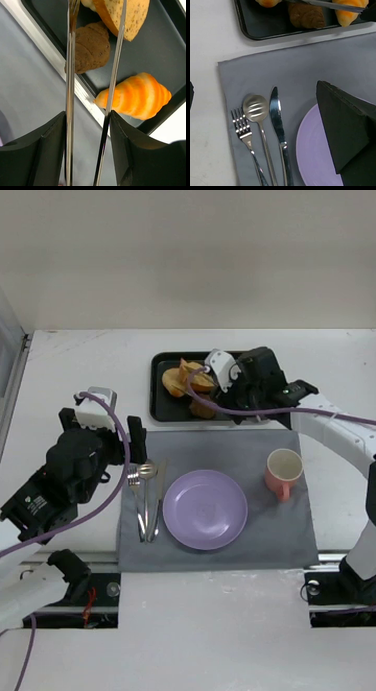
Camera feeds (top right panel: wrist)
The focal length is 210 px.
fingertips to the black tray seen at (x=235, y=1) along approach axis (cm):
31.5
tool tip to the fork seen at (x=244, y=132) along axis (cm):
5.6
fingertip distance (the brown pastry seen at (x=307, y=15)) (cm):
31.3
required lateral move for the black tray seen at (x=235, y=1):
left
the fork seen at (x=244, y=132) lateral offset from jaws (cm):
2.4 left
